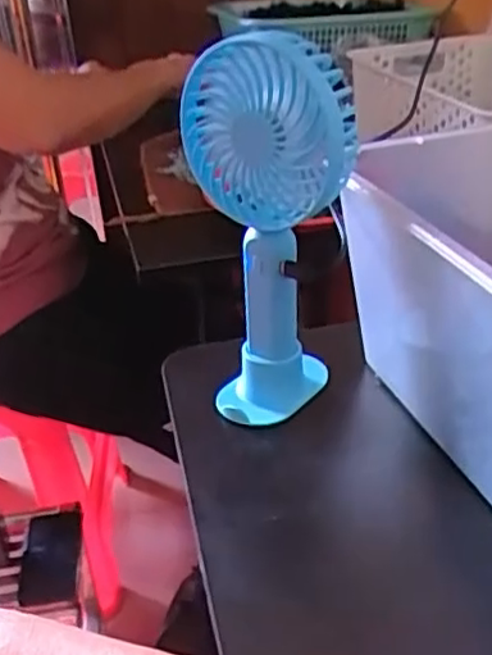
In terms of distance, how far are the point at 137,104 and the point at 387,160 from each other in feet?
1.807

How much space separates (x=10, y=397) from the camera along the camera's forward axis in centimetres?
104.3

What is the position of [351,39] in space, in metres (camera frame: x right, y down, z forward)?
(0.139, -0.379, 1.032)

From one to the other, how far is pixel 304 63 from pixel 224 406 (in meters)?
0.211

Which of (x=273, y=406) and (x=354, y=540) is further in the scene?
(x=273, y=406)

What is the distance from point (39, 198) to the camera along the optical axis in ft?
3.350

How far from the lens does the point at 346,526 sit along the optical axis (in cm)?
40.6

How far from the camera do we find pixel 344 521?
0.408 m

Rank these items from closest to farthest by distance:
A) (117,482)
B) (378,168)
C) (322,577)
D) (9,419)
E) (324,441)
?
(322,577)
(324,441)
(378,168)
(9,419)
(117,482)

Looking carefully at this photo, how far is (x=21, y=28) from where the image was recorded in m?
1.286

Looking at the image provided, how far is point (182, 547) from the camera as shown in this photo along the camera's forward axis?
1466 millimetres

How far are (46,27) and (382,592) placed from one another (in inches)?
50.58

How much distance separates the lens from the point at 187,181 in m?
0.860

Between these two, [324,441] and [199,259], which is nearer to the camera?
[324,441]

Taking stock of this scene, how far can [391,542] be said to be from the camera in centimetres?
39.4

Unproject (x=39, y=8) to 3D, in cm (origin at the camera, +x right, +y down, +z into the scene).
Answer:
(-36.9, -56.7, 138.8)

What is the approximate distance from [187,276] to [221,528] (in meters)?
0.383

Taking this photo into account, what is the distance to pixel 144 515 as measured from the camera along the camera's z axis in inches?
59.08

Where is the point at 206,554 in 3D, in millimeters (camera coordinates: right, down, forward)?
(-21, 119, 392)

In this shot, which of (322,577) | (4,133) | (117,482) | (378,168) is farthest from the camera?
(117,482)

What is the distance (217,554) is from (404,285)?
0.208 metres

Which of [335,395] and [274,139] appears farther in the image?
[335,395]

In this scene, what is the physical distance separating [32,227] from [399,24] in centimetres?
57.1
